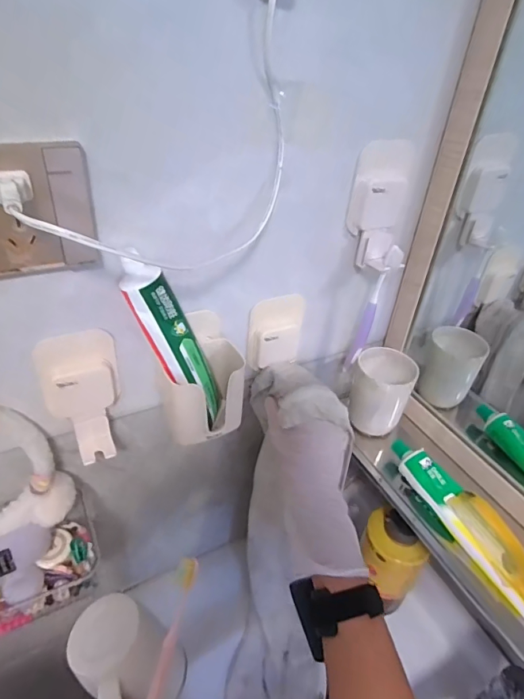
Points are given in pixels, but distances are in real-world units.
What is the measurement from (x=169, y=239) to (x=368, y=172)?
21.0 cm

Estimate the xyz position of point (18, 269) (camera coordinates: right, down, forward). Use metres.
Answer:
(-0.184, -0.060, 0.337)

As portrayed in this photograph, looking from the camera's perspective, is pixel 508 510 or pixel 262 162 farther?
pixel 508 510

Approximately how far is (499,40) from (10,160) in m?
0.42

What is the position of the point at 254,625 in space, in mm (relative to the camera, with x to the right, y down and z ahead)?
(-11, 404, 655)

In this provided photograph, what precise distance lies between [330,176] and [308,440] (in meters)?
0.26

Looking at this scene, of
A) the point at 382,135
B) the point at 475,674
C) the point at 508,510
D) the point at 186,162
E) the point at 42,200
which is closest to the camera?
the point at 42,200

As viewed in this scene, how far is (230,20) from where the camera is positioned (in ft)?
1.04

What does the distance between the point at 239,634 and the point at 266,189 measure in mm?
606

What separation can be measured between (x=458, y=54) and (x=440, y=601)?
2.278 feet

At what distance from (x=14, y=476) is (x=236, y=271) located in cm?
30.7

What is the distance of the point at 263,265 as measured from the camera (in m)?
0.45

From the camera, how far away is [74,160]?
314mm

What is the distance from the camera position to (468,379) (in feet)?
1.95

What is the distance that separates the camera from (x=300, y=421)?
0.45 meters

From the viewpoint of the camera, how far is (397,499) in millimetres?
529

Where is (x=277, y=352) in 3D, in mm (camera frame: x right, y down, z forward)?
(18, 3, 517)

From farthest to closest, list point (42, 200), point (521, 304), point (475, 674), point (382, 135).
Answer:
1. point (521, 304)
2. point (475, 674)
3. point (382, 135)
4. point (42, 200)

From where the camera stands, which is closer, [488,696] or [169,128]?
[169,128]

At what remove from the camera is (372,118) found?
1.355 feet

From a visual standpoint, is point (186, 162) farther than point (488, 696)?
No

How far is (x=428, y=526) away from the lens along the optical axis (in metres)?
0.49

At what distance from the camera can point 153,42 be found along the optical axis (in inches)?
12.14
